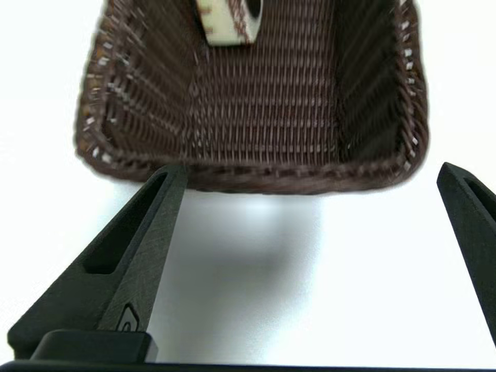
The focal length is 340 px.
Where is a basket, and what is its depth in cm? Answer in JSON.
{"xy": [287, 115], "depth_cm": 29.5}
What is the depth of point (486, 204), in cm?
10.3
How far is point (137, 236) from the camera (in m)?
0.090
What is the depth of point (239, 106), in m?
0.294
